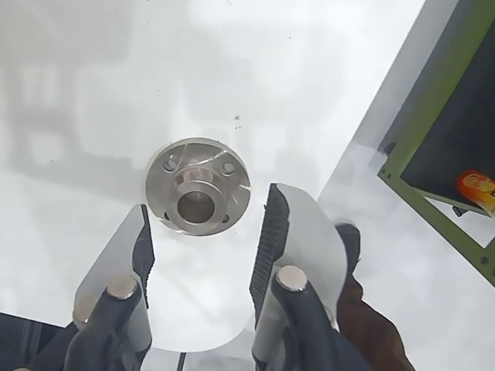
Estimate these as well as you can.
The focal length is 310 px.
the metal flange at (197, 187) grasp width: 5.6 centimetres
